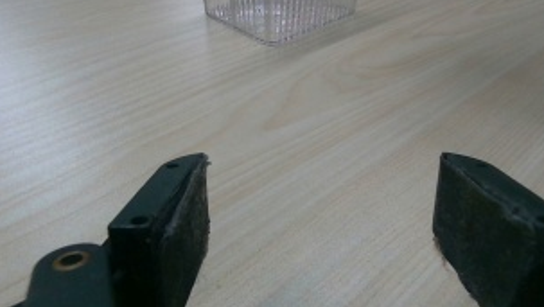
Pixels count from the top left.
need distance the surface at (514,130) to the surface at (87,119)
22.6 centimetres.
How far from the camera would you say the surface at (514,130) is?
20.4 centimetres.
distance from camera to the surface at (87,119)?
20.4 centimetres.
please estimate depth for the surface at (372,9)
32.4 centimetres.
